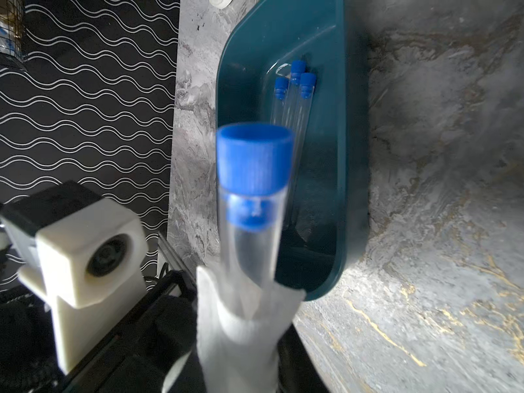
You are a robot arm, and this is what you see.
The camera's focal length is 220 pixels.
how far to strafe and how far to raise or lower to aim at the teal tray at column 310, row 30
Tell me briefly. Shift 57 mm right and 125 mm up.
What's the approach-axis offset to the blue cap at column 308, row 78 from the fingertips? Tell me briefly. About 184 mm along the axis.
Is the teal tray at column 310, row 30 still farther away than 100 mm along the line the tool tip is pointing? Answer yes or no. yes
Vertically, in the tool's frame, how far is it from the tool tip's line to the blue cap at column 308, row 78? Tell me briefly. I'd say 85 mm up.
Does the blue cap at column 308, row 78 appear on the left or right relative to the tool tip? Tell me briefly. Pretty sure it's right.
